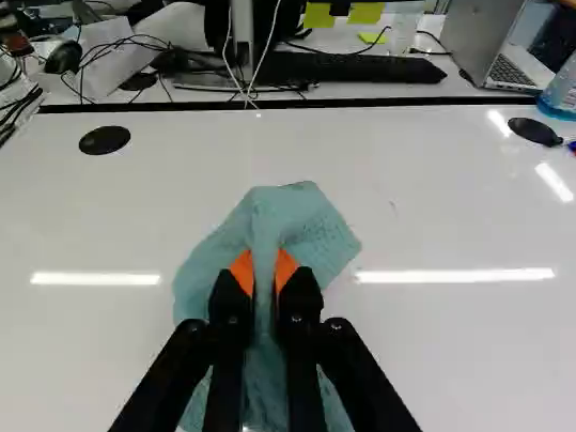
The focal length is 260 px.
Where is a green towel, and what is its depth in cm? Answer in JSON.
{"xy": [299, 217], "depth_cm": 18.9}
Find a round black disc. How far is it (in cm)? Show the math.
Location: (104, 140)
Opposite edges: (78, 144), (130, 136)
Size in pixels = √((130 − 78)² + (144 − 136)²) = 53 px
True size ≈ 8.9 cm
Depth = focal length × true size / size in pixels = 260 × 8.9 / 53 = 43.7 cm
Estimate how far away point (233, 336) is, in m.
0.119
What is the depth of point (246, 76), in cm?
56.2
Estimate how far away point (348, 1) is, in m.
0.529
